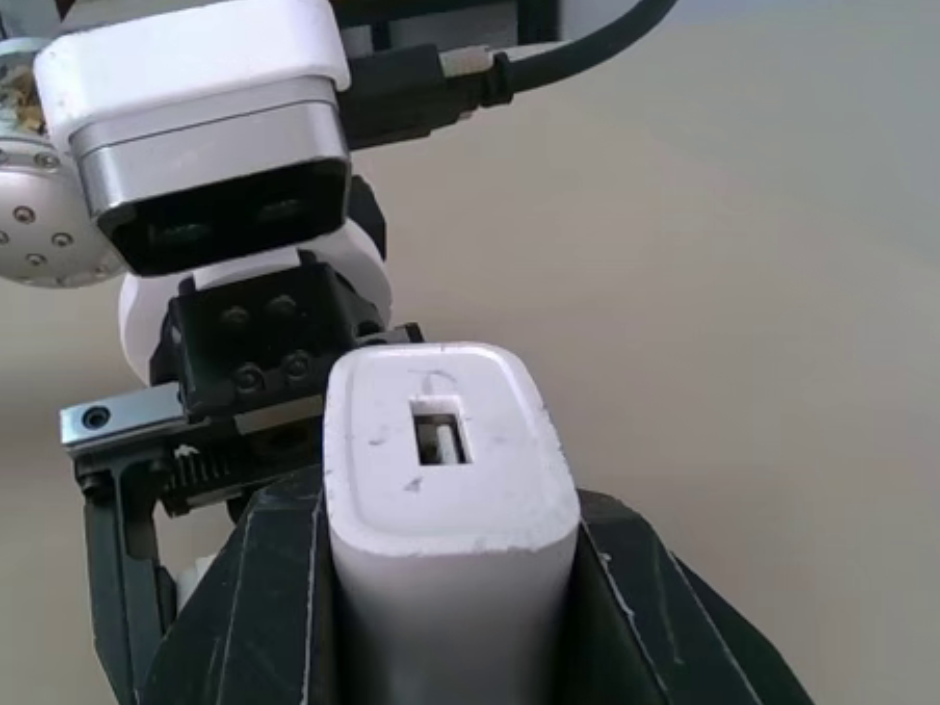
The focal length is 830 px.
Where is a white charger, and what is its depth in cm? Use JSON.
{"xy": [441, 552], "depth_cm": 6.8}
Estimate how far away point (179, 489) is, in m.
0.166
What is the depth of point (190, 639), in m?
0.063
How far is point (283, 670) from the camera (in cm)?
6.0
